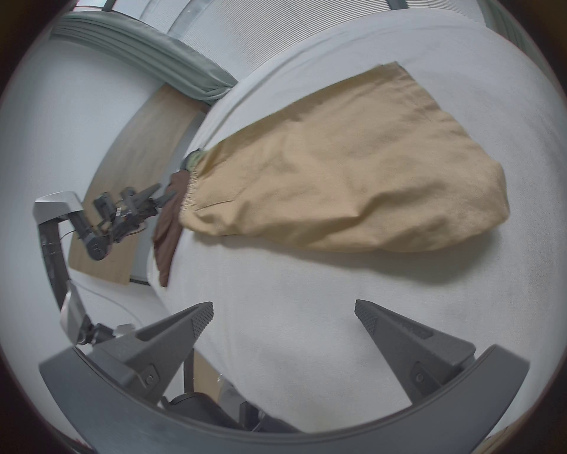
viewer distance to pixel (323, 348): 110 mm
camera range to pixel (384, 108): 133 mm
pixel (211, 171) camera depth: 325 mm
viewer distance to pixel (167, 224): 447 mm
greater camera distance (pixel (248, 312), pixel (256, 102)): pixel (256, 102)
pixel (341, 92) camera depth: 171 mm
